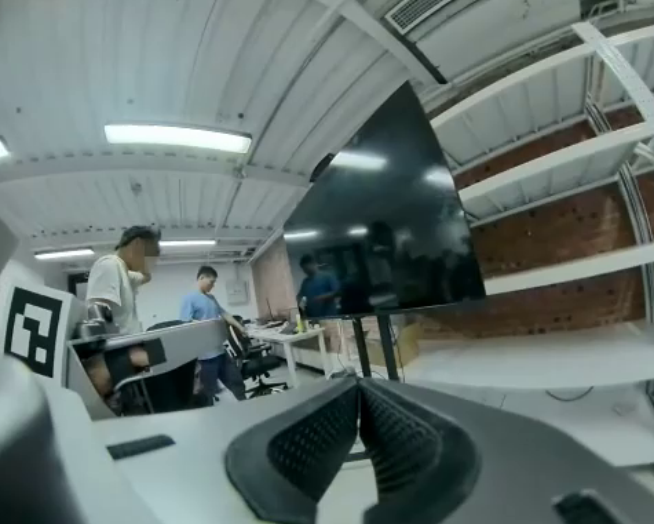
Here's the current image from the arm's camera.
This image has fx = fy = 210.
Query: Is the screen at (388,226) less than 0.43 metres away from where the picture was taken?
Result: no
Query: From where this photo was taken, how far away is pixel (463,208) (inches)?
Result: ~17 inches
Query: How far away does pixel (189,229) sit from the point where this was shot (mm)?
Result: ~3816 millimetres
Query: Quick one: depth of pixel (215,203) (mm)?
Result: ~3212 millimetres
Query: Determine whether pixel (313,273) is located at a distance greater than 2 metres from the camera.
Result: no
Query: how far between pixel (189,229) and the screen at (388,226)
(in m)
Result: ~4.34 metres
